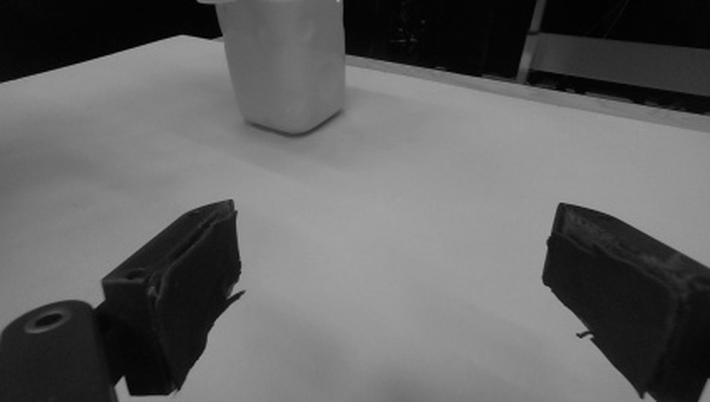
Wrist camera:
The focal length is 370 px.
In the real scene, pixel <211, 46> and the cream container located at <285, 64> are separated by 356 millimetres, point to point.
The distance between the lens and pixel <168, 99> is 397 millimetres.
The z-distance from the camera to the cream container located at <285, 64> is 277 millimetres.
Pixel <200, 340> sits 72 millimetres from the camera.
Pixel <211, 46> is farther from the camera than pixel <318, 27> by 279 millimetres.
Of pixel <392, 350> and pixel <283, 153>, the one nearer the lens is pixel <392, 350>.
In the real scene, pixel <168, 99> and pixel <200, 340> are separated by 393 millimetres, point to point.
